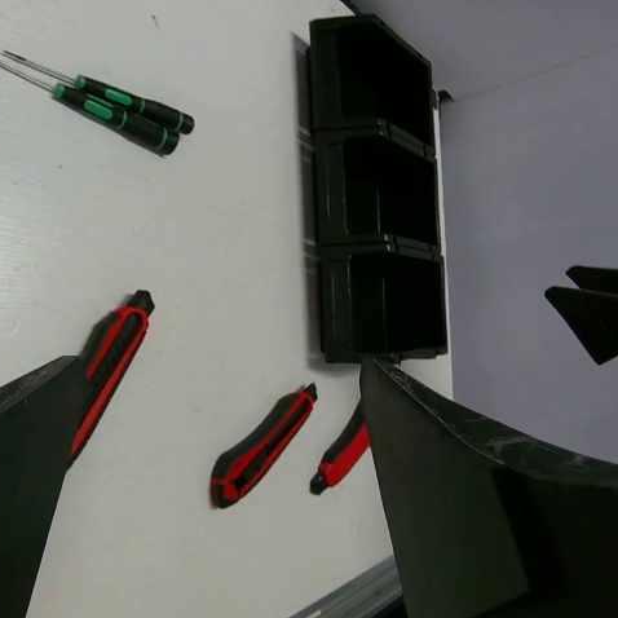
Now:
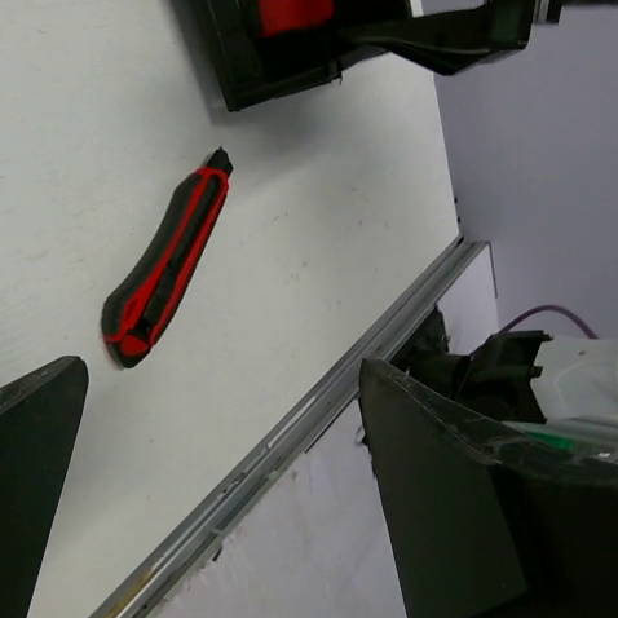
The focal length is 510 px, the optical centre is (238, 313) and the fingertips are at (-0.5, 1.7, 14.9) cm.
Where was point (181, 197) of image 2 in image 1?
[283, 405]
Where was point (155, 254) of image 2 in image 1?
[258, 436]
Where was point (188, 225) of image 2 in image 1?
[282, 425]
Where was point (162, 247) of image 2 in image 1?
[264, 433]
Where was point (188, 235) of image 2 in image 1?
[280, 432]
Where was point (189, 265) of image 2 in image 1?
[276, 453]
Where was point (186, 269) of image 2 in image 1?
[273, 455]
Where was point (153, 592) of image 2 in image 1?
out of view
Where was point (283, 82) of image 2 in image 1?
[366, 355]
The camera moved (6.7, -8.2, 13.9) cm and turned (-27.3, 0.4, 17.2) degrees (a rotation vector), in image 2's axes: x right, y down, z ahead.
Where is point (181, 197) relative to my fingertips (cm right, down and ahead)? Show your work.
Same point in image 1: (283, 405)
Lens distortion: small
Corrected for the turn = (283, 405) rotated by (27.3, -0.4, -17.2) degrees = (269, 142)
Shift in x = 269 - 181 = 88 px
Pixels from centre = 269 - 238 = 31 px
Depth = (focal length * move right - pixels from centre * move ahead) / shift = (510 * 6.7 - 31 * 13.9) / 88 = (3417 - 430.9) / 88 = 2986.1 / 88 = 33.9 cm
Right of the camera = (x - centre x) * depth / focal length = (181 - 238) * 33.9 / 510 = -3.8 cm
Down from the camera = (y - centre y) * depth / focal length = (197 - 313) * 33.9 / 510 = -7.7 cm
Offset = (right, down, depth) - fingertips = (-3.8, -7.7, 33.9) - (-0.5, 1.7, 14.9) = (-3.3, -9.4, 19.0) cm
Between the fingers? no
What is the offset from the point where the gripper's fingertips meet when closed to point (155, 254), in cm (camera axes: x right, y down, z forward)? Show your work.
Same point in image 1: (258, 436)
Lens distortion: small
Corrected for the turn = (258, 436) rotated by (27.3, -0.4, -17.2) degrees = (253, 181)
Shift in x = 253 - 155 = 98 px
Pixels from centre = 253 - 238 = 15 px
Depth = (focal length * move right - pixels from centre * move ahead) / shift = (510 * 6.7 - 15 * 13.9) / 98 = (3417 - 208.5) / 98 = 3208.5 / 98 = 32.7 cm
Right of the camera = (x - centre x) * depth / focal length = (155 - 238) * 32.7 / 510 = -5.3 cm
Down from the camera = (y - centre y) * depth / focal length = (254 - 313) * 32.7 / 510 = -3.8 cm
Offset = (right, down, depth) - fingertips = (-5.3, -3.8, 32.7) - (-0.5, 1.7, 14.9) = (-4.8, -5.5, 17.8) cm
Between the fingers? no
